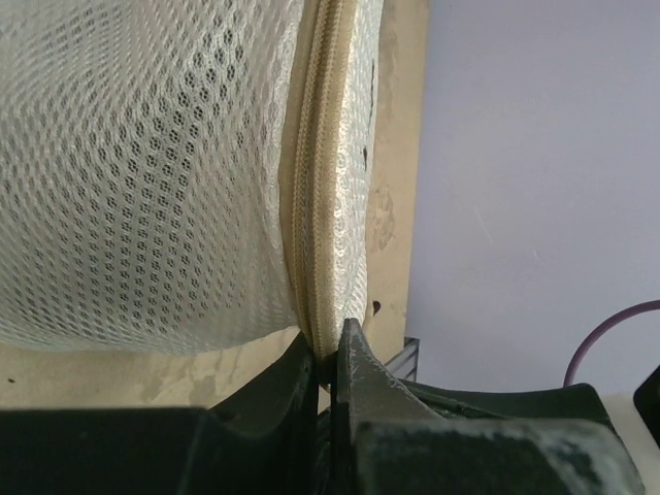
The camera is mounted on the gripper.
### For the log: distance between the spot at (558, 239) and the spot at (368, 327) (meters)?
0.282 meters

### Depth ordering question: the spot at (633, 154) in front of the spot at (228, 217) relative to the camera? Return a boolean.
False

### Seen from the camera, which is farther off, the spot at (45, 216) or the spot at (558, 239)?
The spot at (558, 239)

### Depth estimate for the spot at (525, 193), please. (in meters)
0.591 meters

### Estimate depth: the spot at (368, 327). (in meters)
0.546 meters

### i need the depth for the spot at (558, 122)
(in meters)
0.562 meters

